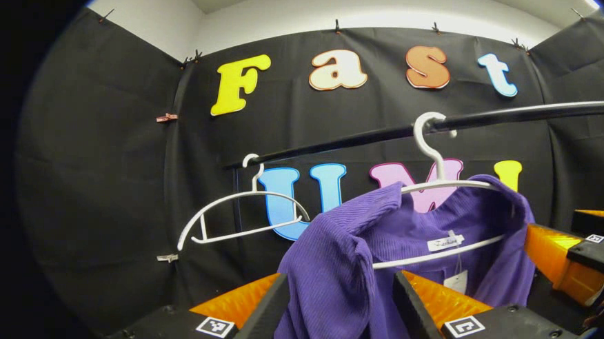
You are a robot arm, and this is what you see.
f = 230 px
Operator: camera distance: the surface at 369,215 less than the surface at 512,67?
Robot: yes
Operator: So how far away from us is the surface at 256,110 in this picture? No need to be exact.
Robot: 88 cm
Operator: For this photo, is the surface at 358,198 or the surface at 484,44 closer to the camera?
Robot: the surface at 358,198
Operator: checking depth order, the surface at 211,114 or the surface at 301,222 nearer the camera?
Robot: the surface at 301,222
Operator: Kindly provide the distance between the surface at 256,110 and the surface at 358,198. No need to be exact.
Robot: 77 cm
Operator: Determine the distance from the surface at 301,222 to the surface at 369,215. No need to be exact.
Robot: 61 cm
